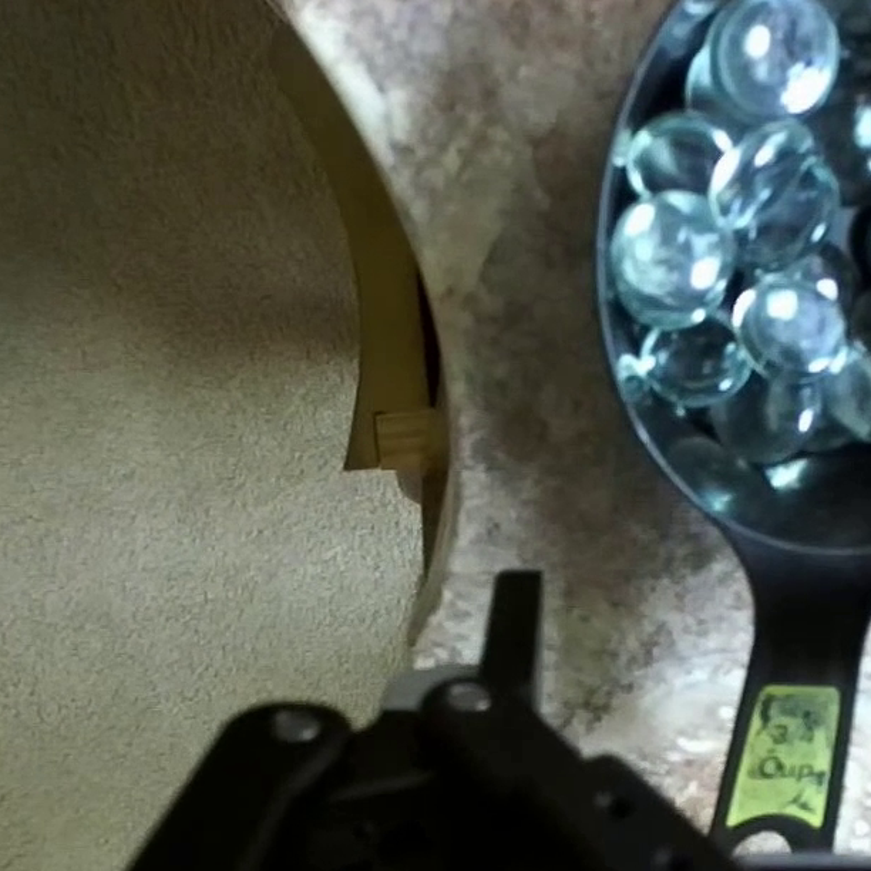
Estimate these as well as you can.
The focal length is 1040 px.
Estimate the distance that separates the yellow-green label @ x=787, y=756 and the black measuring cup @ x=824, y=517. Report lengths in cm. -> ~4.0 cm
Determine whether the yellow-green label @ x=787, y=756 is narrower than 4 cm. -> yes
